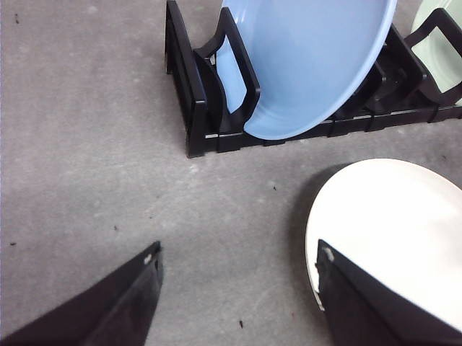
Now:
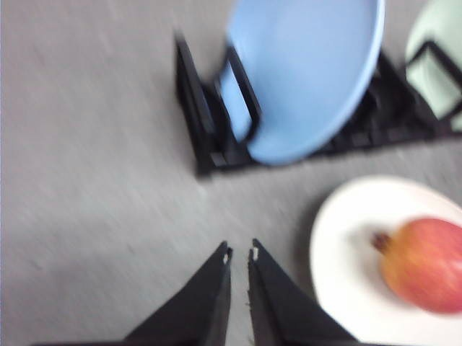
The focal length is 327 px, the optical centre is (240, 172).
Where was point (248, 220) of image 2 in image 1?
[240, 198]
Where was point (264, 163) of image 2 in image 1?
[260, 138]
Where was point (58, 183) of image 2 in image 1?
[36, 155]
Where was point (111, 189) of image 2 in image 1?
[94, 162]
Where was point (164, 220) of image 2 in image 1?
[151, 196]
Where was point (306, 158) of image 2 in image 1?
[304, 133]
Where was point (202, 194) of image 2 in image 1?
[192, 170]
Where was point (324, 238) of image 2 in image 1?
[319, 218]
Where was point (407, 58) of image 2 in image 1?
[413, 27]
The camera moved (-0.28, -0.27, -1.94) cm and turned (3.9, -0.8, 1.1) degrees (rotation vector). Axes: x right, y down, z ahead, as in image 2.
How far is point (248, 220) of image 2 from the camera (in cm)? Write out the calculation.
Same point in image 1: (240, 198)
Lens distortion: small
Without the rotation = (240, 198) rotated by (-3.9, 0.8, -1.1) degrees = (245, 221)
Disparity in x = 245 − 248 = -3 px, too small to triangulate
Depth ≈ 32.4 cm
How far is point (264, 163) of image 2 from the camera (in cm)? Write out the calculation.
Same point in image 1: (260, 138)
Lens distortion: small
Without the rotation = (260, 138) rotated by (-3.9, 0.8, -1.1) degrees = (264, 160)
Disparity in y = 160 − 163 = -3 px, too small to triangulate
Depth ≈ 35.3 cm
